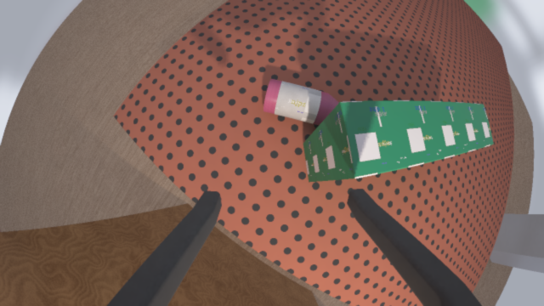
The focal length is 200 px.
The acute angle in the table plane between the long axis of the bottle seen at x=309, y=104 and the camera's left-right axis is 14 deg.
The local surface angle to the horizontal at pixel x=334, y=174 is 90 deg.
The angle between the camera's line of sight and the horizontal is 81 deg.
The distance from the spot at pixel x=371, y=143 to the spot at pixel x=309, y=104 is 12.5 cm.
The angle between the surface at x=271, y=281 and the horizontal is 90 deg.
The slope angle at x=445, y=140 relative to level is 0 deg.
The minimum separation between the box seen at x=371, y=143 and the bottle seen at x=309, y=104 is 1.3 cm.
